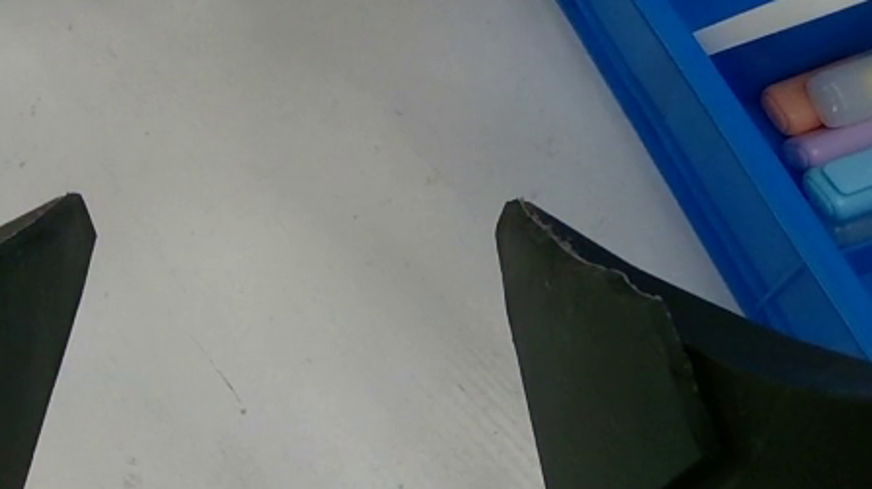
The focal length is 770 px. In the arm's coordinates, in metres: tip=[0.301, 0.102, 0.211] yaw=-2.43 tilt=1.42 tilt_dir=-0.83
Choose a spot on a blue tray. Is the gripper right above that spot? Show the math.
Blue tray: at (638, 24)
Where the gripper would land: (398, 410)
Offset right in the image: about 0.107 m
Offset up in the image: about 0.131 m
Image right, in the arm's axes = (cos(yaw), sin(yaw)) = (cos(-2.43), sin(-2.43)) = (-0.757, -0.653)
Image up, in the arm's axes = (-sin(yaw), cos(yaw)) = (0.653, -0.757)
Move = offset right * image right + offset up * image up = 0.107 * (-0.757, -0.653) + 0.131 * (0.653, -0.757) = (0.005, -0.169) m
New position = tip + move = (0.301, 0.102) + (0.005, -0.169) = (0.306, -0.067) m
Length of the move = sqrt(0.005^2 + (-0.169)^2) = 0.169 m
Lined up (within 0.02 m)? 0.169 >= 0.02, so no
